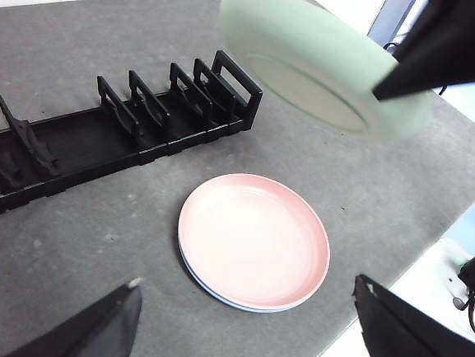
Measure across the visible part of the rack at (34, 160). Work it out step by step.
Physical size ≈ 13.4 cm
Edge pixels: (98, 76), (129, 166)
Size in the image = √((129 - 98)² + (166 - 76)²) = 95 px
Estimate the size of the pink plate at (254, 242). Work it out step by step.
Physical size ≈ 20.2 cm
Edge pixels: (183, 206), (323, 277)
Size in the image = √((323 - 183)² + (277 - 206)²) = 157 px
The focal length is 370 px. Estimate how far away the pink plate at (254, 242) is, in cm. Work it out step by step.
Depth = focal length · physical size / size in the image = 370 · 20.2 / 157 = 47.6 cm
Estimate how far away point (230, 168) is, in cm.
58.8
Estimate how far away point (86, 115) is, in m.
0.552
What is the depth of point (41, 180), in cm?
45.8
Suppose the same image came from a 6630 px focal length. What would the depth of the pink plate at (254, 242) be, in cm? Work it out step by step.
Depth = focal length · physical size / size in the image = 6630 · 20.2 / 157 = 853.0 cm
